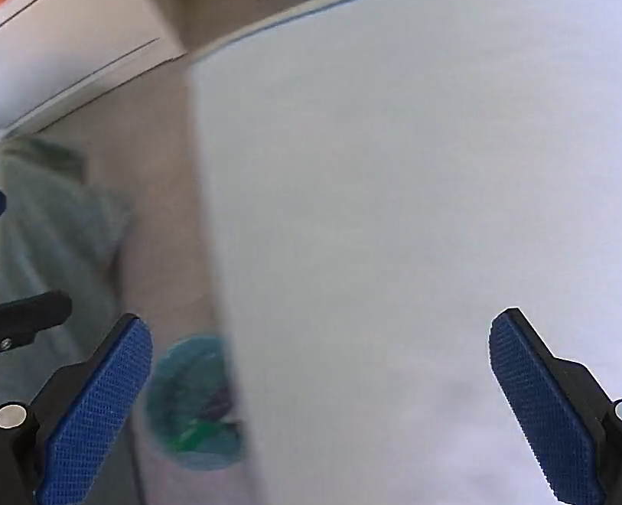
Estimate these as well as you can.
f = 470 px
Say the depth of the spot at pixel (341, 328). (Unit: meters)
0.240

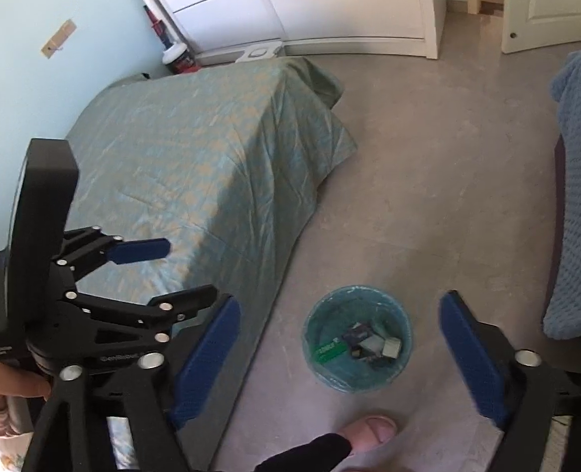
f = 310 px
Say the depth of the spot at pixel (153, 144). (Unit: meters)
0.888

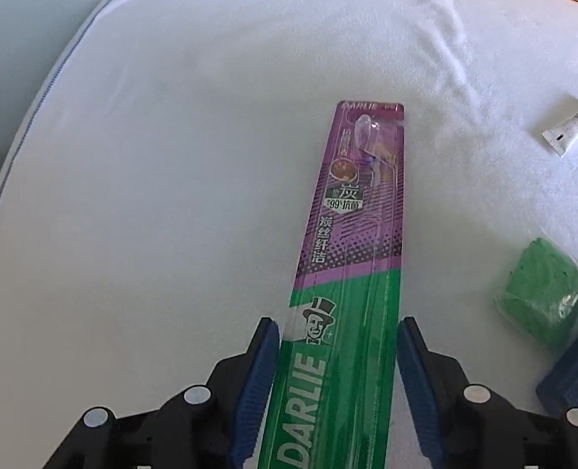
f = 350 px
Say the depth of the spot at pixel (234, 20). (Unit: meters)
0.264

